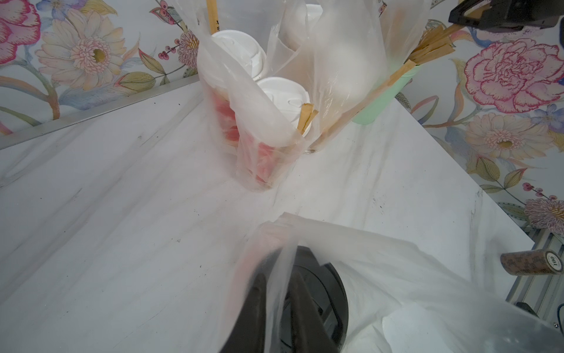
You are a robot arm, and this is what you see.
In the gripper frame, the vertical correction needed to align with the lid located at [236, 42] is 4.4 in up.
In the gripper's forward direction, the gap from the tips to the lid located at [236, 42] measures 9.0 in.
The left/right gap between the gripper fingers and the lid located at [236, 42] measures 2.1 in left.
